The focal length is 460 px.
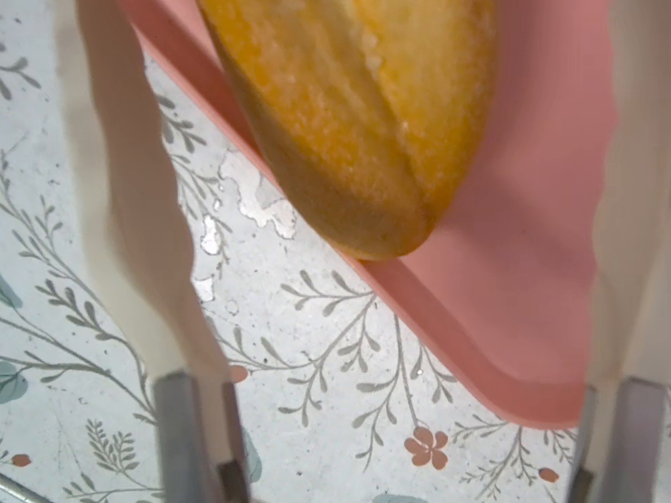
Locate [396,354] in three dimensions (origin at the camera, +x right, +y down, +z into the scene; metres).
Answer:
(0.023, 0.035, 0.161)

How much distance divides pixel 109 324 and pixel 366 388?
0.096 m

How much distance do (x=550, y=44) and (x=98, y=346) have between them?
7.12 inches

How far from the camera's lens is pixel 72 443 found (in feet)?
0.653

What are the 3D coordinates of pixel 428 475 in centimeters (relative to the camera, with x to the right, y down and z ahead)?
(3.7, 8.3, 17.1)

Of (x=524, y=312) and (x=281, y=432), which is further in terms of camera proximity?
(x=281, y=432)

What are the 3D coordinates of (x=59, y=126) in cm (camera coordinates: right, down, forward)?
(-8.5, -3.5, 16.5)

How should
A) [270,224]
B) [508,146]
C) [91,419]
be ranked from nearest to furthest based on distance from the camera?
[508,146] < [270,224] < [91,419]

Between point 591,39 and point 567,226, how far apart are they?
1.93 inches

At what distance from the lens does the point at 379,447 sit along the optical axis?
0.172 meters

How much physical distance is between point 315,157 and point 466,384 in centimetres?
8.7

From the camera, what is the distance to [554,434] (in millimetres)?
157

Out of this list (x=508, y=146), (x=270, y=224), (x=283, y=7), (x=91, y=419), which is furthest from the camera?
(x=91, y=419)

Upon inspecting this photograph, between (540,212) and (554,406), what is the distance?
0.062 meters

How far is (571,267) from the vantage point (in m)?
0.139

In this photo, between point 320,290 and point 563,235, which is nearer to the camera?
point 563,235

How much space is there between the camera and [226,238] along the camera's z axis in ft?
0.537

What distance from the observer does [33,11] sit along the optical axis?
0.158 metres

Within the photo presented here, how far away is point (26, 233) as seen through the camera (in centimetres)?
17.8

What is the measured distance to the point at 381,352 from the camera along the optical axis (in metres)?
0.162

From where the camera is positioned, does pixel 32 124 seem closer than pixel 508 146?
No

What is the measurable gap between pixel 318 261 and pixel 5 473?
166 millimetres

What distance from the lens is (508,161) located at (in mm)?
136
